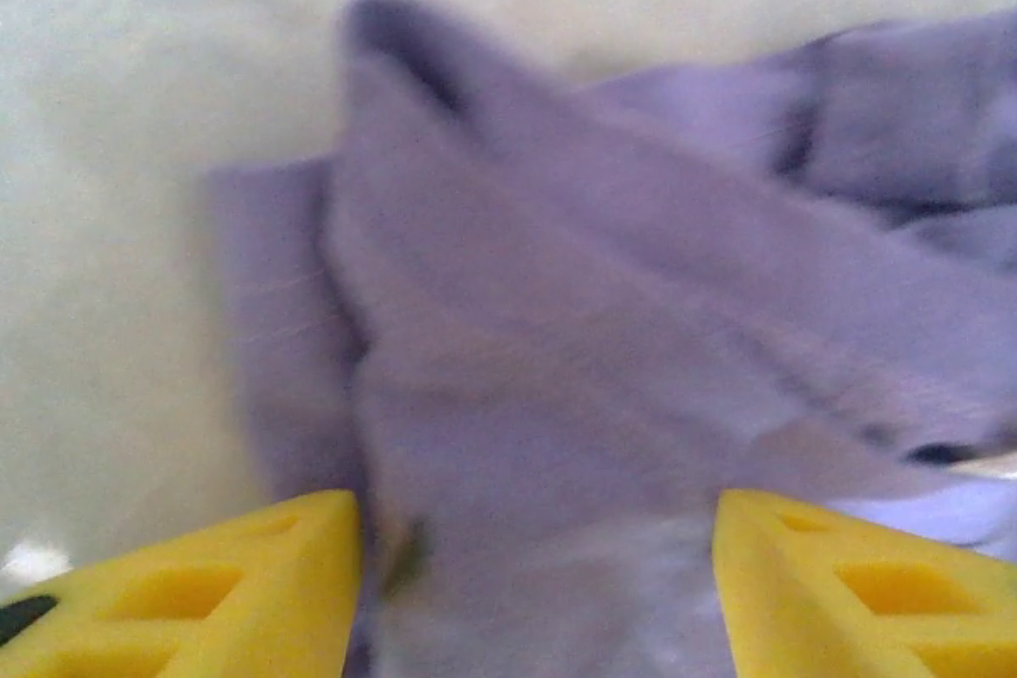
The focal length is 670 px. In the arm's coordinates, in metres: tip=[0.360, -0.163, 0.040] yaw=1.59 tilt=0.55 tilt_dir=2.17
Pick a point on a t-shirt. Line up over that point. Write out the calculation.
T-shirt: at (644, 341)
Spot straight below the gripper: (538, 525)
Offset right in the picture ≈ 0.013 m
Offset up in the picture ≈ 0.026 m
Picture right, in the arm's axes = (cos(yaw), sin(yaw)) = (cos(1.59), sin(1.59)) = (-0.019, 1.000)
Picture up, in the arm's axes = (-sin(yaw), cos(yaw)) = (-1.000, -0.019)
Move = offset right × picture right + offset up × picture up = 0.013 × (-0.019, 1.000) + 0.026 × (-1.000, -0.019) = (-0.026, 0.013) m
Target = tip + move = (0.360, -0.163) + (-0.026, 0.013) = (0.334, -0.150) m
Length of the move = √((-0.026)² + 0.013²) = 0.029 m
Lined up before moving (within 0.02 m)? 0.029 ≥ 0.02, so no
